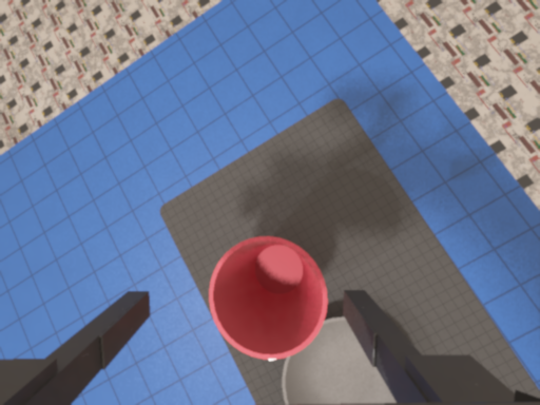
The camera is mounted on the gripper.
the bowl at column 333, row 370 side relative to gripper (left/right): Right.
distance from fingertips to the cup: 129 mm.
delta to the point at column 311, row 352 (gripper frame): 56 mm right, 116 mm down, 110 mm forward.
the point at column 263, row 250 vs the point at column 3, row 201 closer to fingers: The point at column 263, row 250.
